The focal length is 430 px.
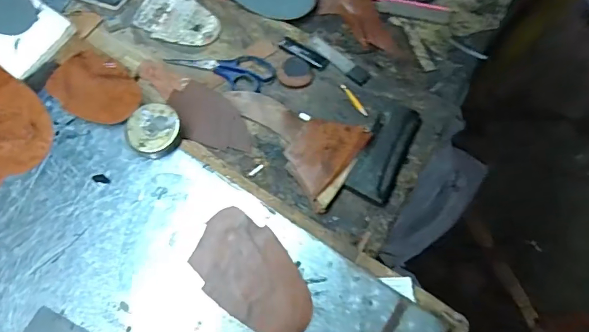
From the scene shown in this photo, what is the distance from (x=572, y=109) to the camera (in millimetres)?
1681

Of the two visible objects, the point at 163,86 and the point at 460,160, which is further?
the point at 460,160

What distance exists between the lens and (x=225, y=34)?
688 millimetres

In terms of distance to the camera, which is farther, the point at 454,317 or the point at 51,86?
the point at 51,86

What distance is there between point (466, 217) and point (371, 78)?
35.40 inches

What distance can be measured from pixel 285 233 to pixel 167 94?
28.7 cm

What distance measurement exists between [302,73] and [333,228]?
0.237 m

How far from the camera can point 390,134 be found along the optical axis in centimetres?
61.9

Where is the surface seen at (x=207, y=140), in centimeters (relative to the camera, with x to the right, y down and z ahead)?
(-12.6, -3.7, 60.8)

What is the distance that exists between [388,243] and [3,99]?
108.7cm

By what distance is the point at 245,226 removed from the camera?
0.543 meters

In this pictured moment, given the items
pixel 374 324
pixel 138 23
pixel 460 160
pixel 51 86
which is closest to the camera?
pixel 374 324

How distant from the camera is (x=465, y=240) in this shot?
4.673 feet

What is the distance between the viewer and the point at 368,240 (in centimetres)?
57.5

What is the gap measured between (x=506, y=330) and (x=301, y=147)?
107.4cm

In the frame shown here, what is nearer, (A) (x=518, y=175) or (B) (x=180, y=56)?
(B) (x=180, y=56)

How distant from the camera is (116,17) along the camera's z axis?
69.1cm

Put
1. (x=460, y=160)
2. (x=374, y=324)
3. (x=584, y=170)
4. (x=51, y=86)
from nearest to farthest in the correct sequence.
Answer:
1. (x=374, y=324)
2. (x=51, y=86)
3. (x=460, y=160)
4. (x=584, y=170)

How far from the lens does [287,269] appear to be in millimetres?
525

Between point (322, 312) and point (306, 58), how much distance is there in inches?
14.33

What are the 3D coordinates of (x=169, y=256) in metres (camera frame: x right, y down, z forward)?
(-0.158, 0.112, 0.530)

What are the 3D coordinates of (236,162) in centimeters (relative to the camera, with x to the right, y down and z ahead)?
(-8.4, -0.5, 60.6)

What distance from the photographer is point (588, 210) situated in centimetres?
154.0
